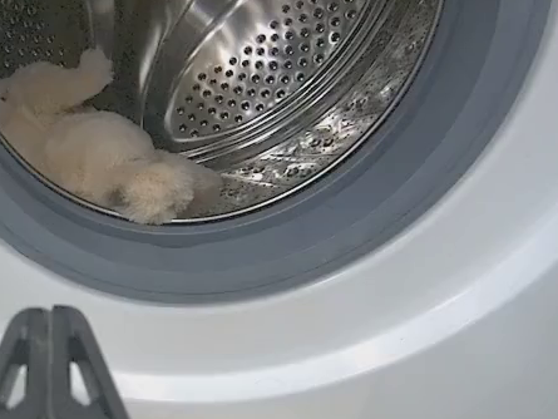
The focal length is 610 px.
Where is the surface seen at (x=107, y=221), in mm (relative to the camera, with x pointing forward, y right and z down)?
(490, -133, 6)

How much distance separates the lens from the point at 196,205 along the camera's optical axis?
0.525 meters

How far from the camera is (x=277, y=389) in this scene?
1.582 ft

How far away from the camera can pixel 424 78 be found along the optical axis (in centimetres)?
46.0

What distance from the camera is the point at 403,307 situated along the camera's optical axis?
0.485 meters

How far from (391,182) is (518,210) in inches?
3.16

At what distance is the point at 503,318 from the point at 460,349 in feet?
0.112

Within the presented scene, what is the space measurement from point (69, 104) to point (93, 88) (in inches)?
1.02

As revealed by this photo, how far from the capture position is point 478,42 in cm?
41.5

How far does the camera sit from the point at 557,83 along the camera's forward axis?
0.425m

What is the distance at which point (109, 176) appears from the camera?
0.524 m

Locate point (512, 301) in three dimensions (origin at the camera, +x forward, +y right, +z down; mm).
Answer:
(474, 149, 64)

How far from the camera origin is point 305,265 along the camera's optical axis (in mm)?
455

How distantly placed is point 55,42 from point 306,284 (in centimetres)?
33.0

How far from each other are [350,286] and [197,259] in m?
0.108

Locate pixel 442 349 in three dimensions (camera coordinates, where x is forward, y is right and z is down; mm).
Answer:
(487, 112, 101)

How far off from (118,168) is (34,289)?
14.4 cm

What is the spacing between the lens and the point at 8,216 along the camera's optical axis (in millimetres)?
391
